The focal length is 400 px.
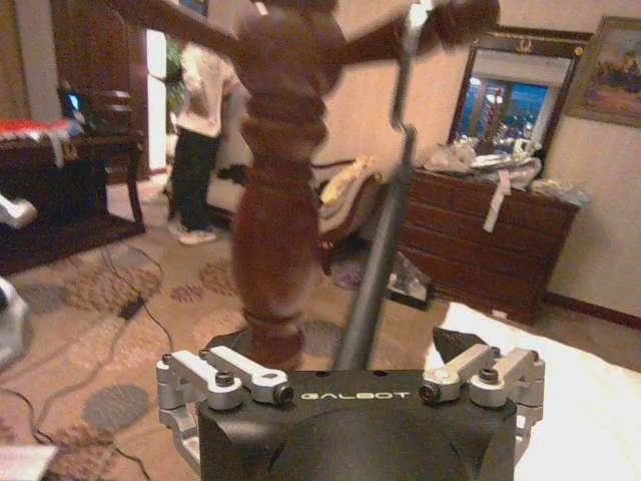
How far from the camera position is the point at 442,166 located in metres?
2.813

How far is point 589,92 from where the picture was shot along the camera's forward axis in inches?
106.37

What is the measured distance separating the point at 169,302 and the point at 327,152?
1927 mm

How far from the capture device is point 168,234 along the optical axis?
10.887ft

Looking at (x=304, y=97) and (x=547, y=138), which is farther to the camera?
(x=547, y=138)

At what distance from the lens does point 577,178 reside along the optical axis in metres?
2.888

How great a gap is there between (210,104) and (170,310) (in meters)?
1.649

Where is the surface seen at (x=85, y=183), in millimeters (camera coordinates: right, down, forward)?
(-1870, -485, 3095)

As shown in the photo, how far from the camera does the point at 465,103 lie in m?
2.993

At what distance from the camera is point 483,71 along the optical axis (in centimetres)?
288.5

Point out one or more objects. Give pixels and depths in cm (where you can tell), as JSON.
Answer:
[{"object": "brown pole stand", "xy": [275, 200], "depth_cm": 32.9}, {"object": "clothes hanger", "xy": [380, 242]}]

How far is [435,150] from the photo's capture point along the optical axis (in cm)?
282.1

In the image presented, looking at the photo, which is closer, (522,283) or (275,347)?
(275,347)

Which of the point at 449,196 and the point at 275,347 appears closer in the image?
the point at 275,347

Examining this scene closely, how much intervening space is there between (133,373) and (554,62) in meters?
3.219

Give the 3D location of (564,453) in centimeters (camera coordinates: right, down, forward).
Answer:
(57.8, 49.7, 93.2)

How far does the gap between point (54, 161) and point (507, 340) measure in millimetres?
2663

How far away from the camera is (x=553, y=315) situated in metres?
3.032
